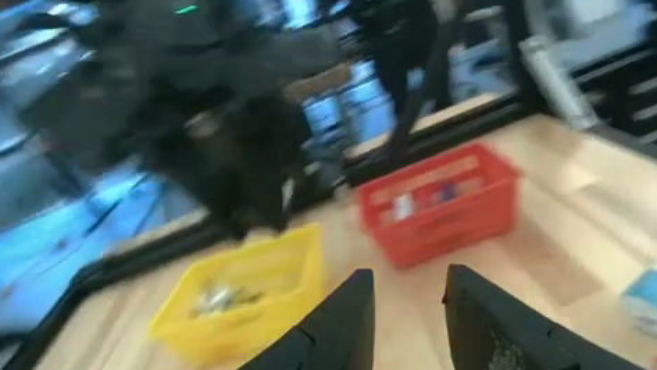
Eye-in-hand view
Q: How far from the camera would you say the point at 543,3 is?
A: Roughly 61.0 cm from the viewpoint.
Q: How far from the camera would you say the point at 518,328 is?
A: Roughly 6.9 cm from the viewpoint.
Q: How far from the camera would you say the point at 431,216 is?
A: Roughly 39.6 cm from the viewpoint.
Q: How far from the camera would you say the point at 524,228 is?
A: Roughly 40.9 cm from the viewpoint.
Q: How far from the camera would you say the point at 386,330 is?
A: Roughly 36.3 cm from the viewpoint.
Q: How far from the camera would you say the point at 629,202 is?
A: Roughly 37.8 cm from the viewpoint.
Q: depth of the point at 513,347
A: 6.3 cm.
